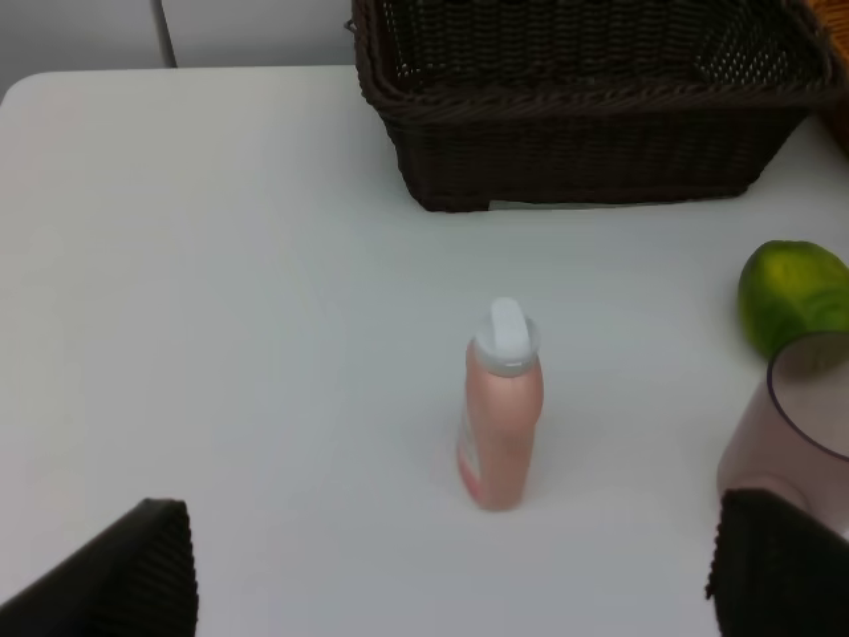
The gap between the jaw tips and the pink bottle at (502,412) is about 22 cm.
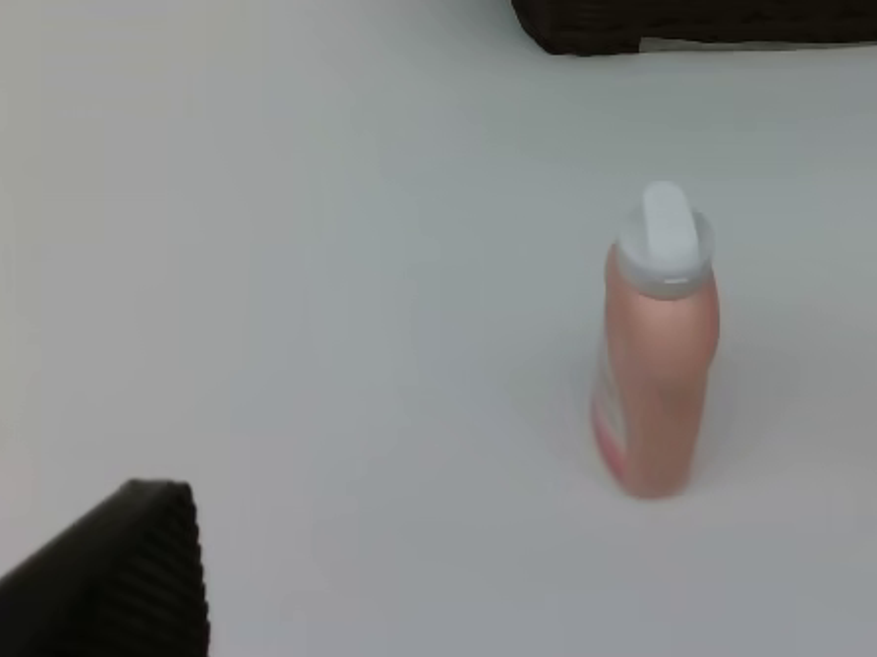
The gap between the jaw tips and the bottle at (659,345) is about 22 cm.
